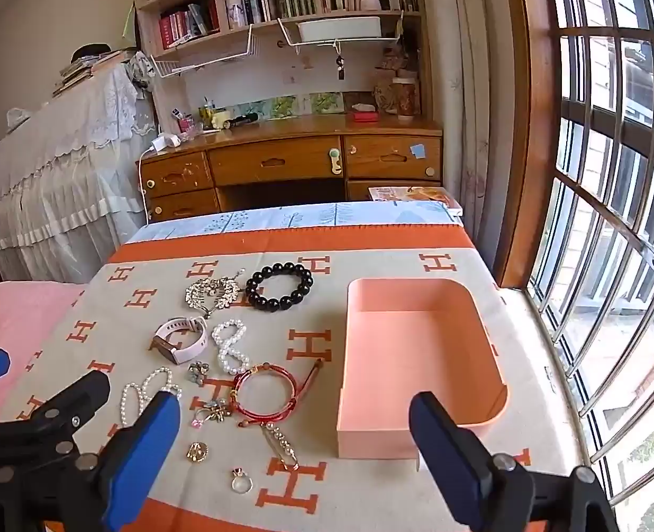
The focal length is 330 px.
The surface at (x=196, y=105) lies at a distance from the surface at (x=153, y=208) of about 25.8 inches.
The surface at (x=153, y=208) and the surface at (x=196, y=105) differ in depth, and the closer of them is the surface at (x=153, y=208).
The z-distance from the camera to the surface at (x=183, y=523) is 6.7 inches.
